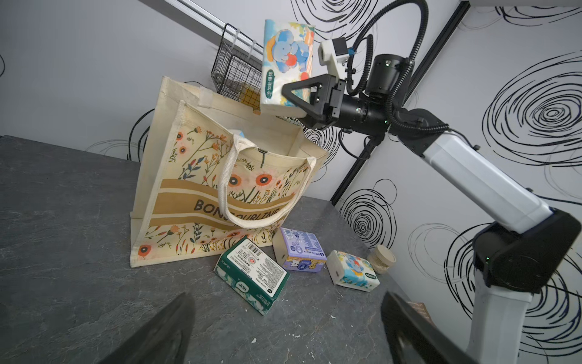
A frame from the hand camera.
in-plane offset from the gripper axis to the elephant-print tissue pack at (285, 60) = Left 6 mm, then up 108 mm.
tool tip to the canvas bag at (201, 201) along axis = 273 mm.
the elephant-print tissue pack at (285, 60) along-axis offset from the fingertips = 336 mm.
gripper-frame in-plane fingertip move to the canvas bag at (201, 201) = Left 168 mm, then down 116 mm.
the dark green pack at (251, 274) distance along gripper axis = 233 mm.
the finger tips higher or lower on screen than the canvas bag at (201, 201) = Lower.
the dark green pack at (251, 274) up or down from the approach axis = Down.
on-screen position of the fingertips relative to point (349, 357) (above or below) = Above.
